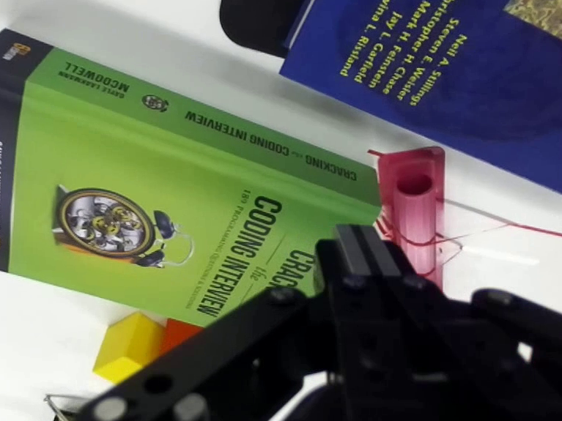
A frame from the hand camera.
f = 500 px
What's the distance from my viewpoint to the point at (50, 150)? Round it. Don't use digits. -> thirty centimetres
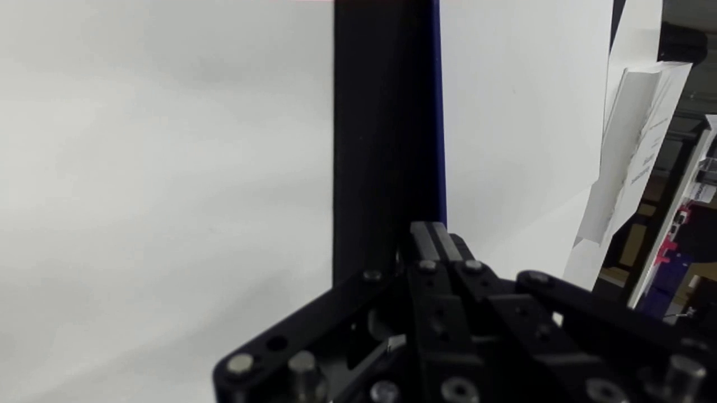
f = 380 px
What's the distance from my viewpoint to the white cover at (520, 101)? Round it. Don't use digits. -> twenty-five centimetres
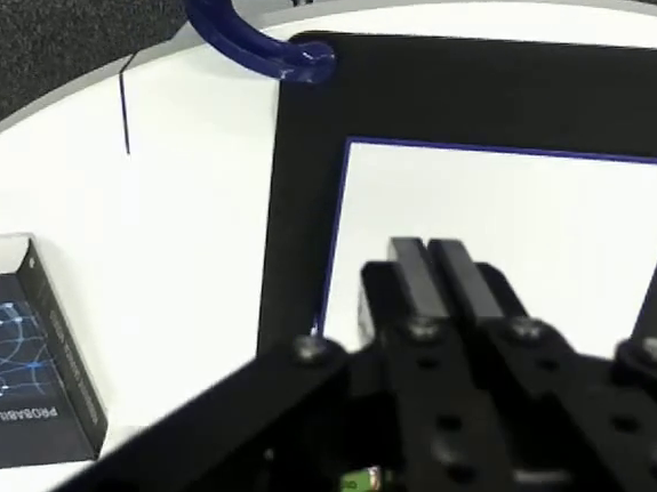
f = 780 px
What's the distance from my viewpoint to the opened book at (536, 210)? Round it. Don't use digits. -> sixty centimetres
